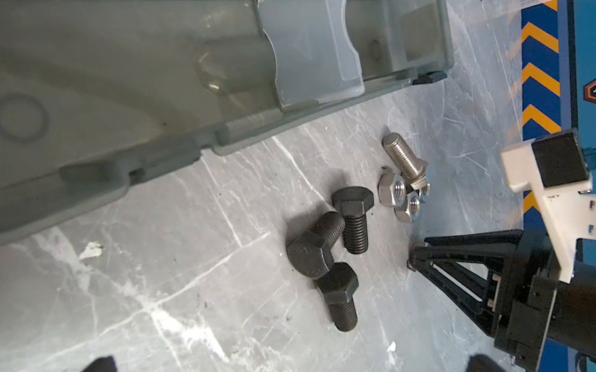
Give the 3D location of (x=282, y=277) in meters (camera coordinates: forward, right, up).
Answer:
(0.211, -0.009, -0.049)

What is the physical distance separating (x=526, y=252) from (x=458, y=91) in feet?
0.736

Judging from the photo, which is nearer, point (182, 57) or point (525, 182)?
point (182, 57)

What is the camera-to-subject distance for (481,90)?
19.40 inches

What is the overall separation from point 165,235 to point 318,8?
12.0cm

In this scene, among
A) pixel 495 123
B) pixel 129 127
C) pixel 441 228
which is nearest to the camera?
pixel 129 127

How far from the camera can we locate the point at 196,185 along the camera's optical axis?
0.554ft

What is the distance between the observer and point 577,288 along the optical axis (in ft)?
0.811

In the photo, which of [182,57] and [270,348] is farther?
[270,348]

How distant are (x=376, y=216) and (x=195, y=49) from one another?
183 millimetres

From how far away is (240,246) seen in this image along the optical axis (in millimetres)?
188

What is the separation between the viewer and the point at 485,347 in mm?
480

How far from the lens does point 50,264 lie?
0.415 feet

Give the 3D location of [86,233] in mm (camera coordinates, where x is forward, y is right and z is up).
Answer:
(135, -80, -16)

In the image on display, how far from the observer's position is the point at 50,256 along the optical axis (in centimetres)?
12.6

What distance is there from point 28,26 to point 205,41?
71mm

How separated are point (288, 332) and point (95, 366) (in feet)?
0.453

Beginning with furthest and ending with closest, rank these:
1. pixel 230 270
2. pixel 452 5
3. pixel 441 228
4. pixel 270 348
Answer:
pixel 452 5 > pixel 441 228 > pixel 270 348 > pixel 230 270

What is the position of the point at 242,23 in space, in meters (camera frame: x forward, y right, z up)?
(0.186, -0.030, 0.080)

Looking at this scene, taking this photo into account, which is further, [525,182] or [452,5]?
[452,5]

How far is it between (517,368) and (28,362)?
68.2 centimetres

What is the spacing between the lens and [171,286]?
160mm

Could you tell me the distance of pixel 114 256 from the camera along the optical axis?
142 mm
